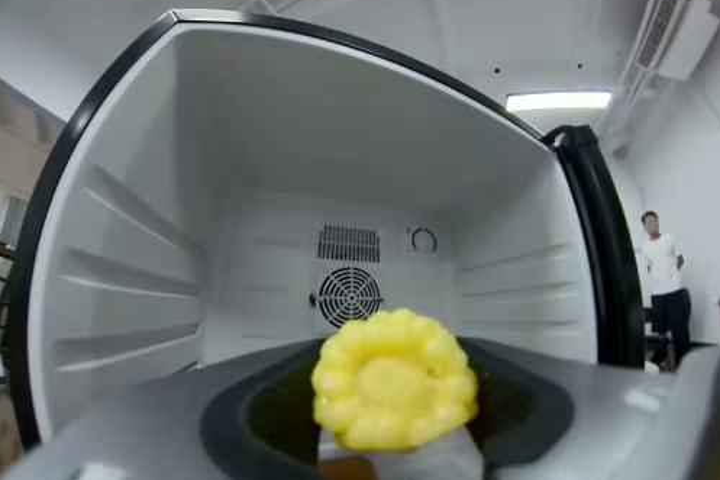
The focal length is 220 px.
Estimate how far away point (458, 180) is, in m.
0.28
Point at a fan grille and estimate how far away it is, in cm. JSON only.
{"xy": [348, 295], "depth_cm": 28.1}
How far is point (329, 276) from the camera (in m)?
0.28
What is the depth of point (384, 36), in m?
1.82
